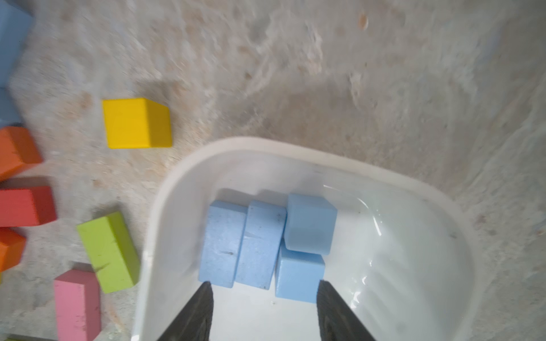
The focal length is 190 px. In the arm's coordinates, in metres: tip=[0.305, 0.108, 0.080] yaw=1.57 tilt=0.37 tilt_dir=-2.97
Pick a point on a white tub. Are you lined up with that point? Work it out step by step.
White tub: at (266, 144)
Spot straight below the gripper: (270, 246)
Gap right in the image ~ 0.000 m
Gap up in the image ~ 0.066 m
Image right, in the arm's axes = (cos(yaw), sin(yaw)) = (cos(1.57), sin(1.57)) = (0.001, 1.000)
Image up, in the arm's axes = (-sin(yaw), cos(yaw)) = (-1.000, 0.001)
Move = gap right * image right + gap up * image up = 0.000 * (0.001, 1.000) + 0.066 * (-1.000, 0.001) = (-0.066, 0.000) m
New position = tip + move = (0.305, 0.108) + (-0.066, 0.000) = (0.239, 0.108) m
Distance to move = sqrt((-0.066)**2 + 0.000**2) = 0.066 m
Lined up (within 0.02 m)? 0.066 >= 0.02, so no
